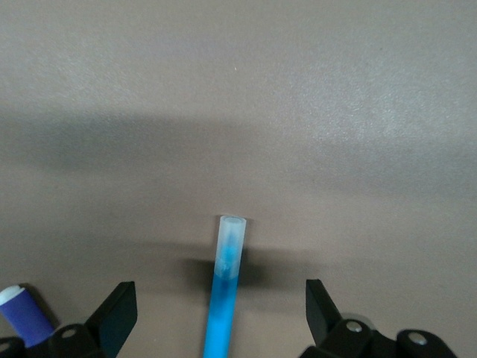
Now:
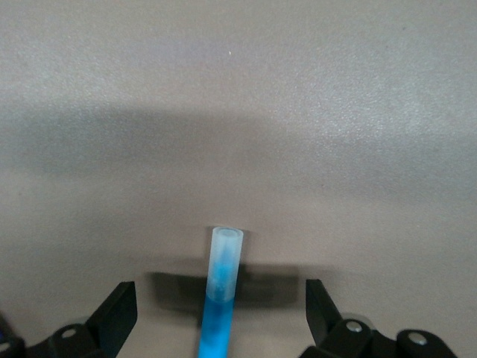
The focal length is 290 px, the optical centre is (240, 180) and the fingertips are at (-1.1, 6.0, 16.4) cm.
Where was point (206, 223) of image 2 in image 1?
[214, 212]
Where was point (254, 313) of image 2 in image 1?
[255, 290]
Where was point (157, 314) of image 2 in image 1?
[171, 289]
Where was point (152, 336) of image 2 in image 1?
[166, 309]
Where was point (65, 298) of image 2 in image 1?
[92, 277]
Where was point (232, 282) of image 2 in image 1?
[236, 262]
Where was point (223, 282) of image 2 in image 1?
[229, 262]
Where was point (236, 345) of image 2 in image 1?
[240, 318]
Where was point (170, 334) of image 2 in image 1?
[182, 307]
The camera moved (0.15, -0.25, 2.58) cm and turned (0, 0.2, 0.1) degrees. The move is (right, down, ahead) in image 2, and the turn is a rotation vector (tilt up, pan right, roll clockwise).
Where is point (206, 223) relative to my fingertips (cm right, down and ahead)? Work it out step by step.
Same point in image 1: (214, 212)
Lens distortion: small
Corrected for the turn = (214, 212) rotated by (0, -0.2, -0.1) degrees = (213, 212)
Parallax in y = 212 - 223 = -11 px
Pixels from centre = 212 - 180 = 32 px
Depth = (focal length · move down - pixels from centre · move ahead) / parallax = (290 · (-0.25) - 32 · 2.58) / (-11) = (-72.5 - 82.56) / (-11) = -155.06 / (-11) = 14.1 cm
Right of the camera = (x - centre x) · depth / focal length = (206 - 240) · 14.1 / 290 = -1.7 cm
Down from the camera = (y - centre y) · depth / focal length = (223 - 180) · 14.1 / 290 = 2.1 cm
Offset = (right, down, depth) - fingertips = (-1.7, 2.1, 14.1) - (-1.1, 6.0, 16.4) = (-0.6, -3.9, -2.3) cm
Between the fingers? no
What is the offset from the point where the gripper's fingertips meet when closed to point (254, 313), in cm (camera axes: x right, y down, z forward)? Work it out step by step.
Same point in image 1: (255, 290)
Lens distortion: small
Corrected for the turn = (255, 290) rotated by (0, -0.2, -0.1) degrees = (254, 290)
Parallax in y = 290 - 313 = -23 px
Pixels from centre = 290 - 180 = 110 px
Depth = (focal length · move down - pixels from centre · move ahead) / parallax = (290 · (-0.25) - 110 · 2.58) / (-23) = (-72.5 - 283.8) / (-23) = -356.3 / (-23) = 15.5 cm
Right of the camera = (x - centre x) · depth / focal length = (254 - 240) · 15.5 / 290 = 0.7 cm
Down from the camera = (y - centre y) · depth / focal length = (313 - 180) · 15.5 / 290 = 7.1 cm
Offset = (right, down, depth) - fingertips = (0.7, 7.1, 15.5) - (-1.1, 6.0, 16.4) = (1.8, 1.1, -0.9) cm
Between the fingers? maybe
